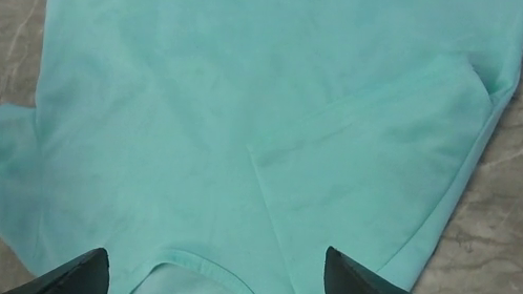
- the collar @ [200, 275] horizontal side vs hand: left
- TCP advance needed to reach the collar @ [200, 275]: 11 cm
